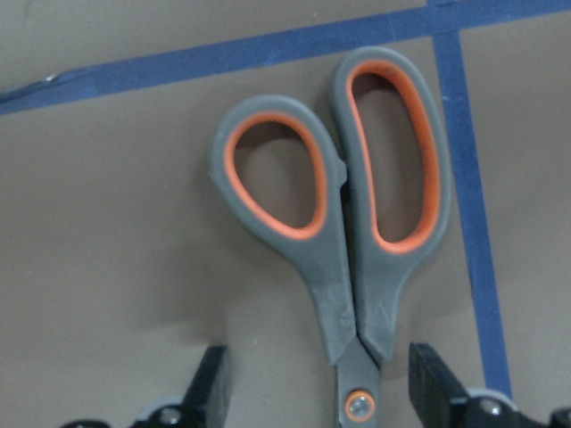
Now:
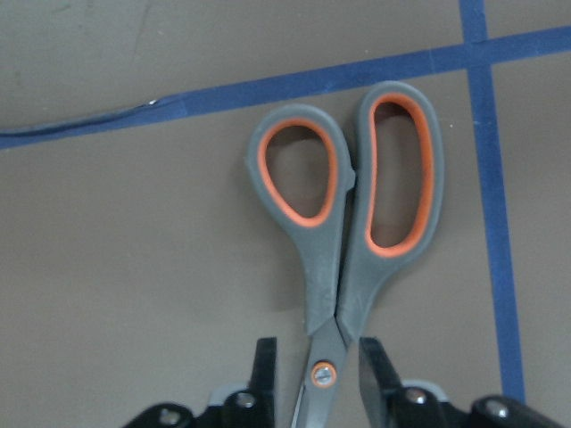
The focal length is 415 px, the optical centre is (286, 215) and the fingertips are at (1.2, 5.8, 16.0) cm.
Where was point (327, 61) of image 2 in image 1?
[268, 26]
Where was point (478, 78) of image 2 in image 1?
[445, 46]
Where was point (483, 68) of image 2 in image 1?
[449, 34]
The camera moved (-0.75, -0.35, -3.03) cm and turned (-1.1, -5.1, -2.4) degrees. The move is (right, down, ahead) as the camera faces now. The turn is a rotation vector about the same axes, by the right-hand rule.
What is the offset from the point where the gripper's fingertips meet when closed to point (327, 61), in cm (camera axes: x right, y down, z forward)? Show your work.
Same point in image 1: (268, 26)
Lens distortion: small
Without the rotation = (268, 26) rotated by (1.1, 5.1, 2.4) degrees = (313, 16)
Shift in y = 16 - 61 = -45 px
Pixels from centre = 16 - 215 = -199 px
Depth = (focal length * move down - pixels from centre * move ahead) / shift = (415 * (-0.35) - (-199) * (-3.03)) / (-45) = (-145.25 - 602.97) / (-45) = -748.22 / (-45) = 16.6 cm
Right of the camera = (x - centre x) * depth / focal length = (327 - 286) * 16.6 / 415 = 1.6 cm
Down from the camera = (y - centre y) * depth / focal length = (61 - 215) * 16.6 / 415 = -6.2 cm
From the fingertips = (right, down, depth) - fingertips = (1.6, -6.2, 16.6) - (1.2, 5.8, 16.0) = (0.4, -12.0, 0.6) cm
Would the fingertips close on that exact spot? no
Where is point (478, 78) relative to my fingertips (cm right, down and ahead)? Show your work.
Same point in image 1: (445, 46)
Lens distortion: small
Without the rotation = (445, 46) rotated by (1.1, 5.1, 2.4) degrees = (498, 38)
Shift in y = 38 - 78 = -40 px
Pixels from centre = 38 - 215 = -177 px
Depth = (focal length * move down - pixels from centre * move ahead) / shift = (415 * (-0.35) - (-177) * (-3.03)) / (-40) = (-145.25 - 536.31) / (-40) = -681.56 / (-40) = 17.0 cm
Right of the camera = (x - centre x) * depth / focal length = (478 - 286) * 17.0 / 415 = 7.9 cm
Down from the camera = (y - centre y) * depth / focal length = (78 - 215) * 17.0 / 415 = -5.6 cm
From the fingertips = (right, down, depth) - fingertips = (7.9, -5.6, 17.0) - (1.2, 5.8, 16.0) = (6.7, -11.4, 1.0) cm
Would the fingertips close on that exact spot? no
